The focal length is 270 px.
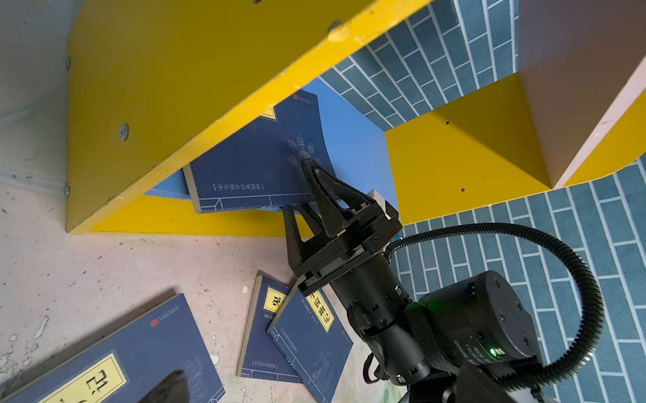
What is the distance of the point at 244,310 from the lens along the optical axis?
38.4cm

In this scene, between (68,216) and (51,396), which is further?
(68,216)

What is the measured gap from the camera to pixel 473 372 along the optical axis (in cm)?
8.1

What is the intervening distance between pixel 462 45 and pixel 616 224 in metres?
0.501

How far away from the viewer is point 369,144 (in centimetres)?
53.5

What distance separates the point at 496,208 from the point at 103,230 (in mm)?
837

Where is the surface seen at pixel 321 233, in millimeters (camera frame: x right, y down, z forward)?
(-2, 29, 246)

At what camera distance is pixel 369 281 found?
21.2cm

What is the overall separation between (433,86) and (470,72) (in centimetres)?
8.7

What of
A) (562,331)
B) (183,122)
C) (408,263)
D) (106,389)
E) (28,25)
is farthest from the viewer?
(408,263)

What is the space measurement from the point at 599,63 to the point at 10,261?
45.2 cm

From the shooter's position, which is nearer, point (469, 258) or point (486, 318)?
point (486, 318)

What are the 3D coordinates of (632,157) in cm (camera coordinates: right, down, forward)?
(44.2, -5.8, 40.1)

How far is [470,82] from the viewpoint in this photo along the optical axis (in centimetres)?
74.5

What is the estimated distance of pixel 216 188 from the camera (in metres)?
0.199

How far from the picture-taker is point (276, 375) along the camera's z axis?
38.8 cm

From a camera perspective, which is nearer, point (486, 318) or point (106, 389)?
point (486, 318)

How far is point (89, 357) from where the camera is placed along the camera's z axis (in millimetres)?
231

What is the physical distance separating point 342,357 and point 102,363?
384 mm

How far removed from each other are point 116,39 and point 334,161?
26.1cm

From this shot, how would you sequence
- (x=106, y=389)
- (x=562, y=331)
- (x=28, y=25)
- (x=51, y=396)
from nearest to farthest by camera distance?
(x=51, y=396)
(x=106, y=389)
(x=28, y=25)
(x=562, y=331)

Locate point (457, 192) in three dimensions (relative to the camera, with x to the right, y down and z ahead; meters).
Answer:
(0.257, -0.014, 0.527)

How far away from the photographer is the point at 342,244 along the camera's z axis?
0.209 m
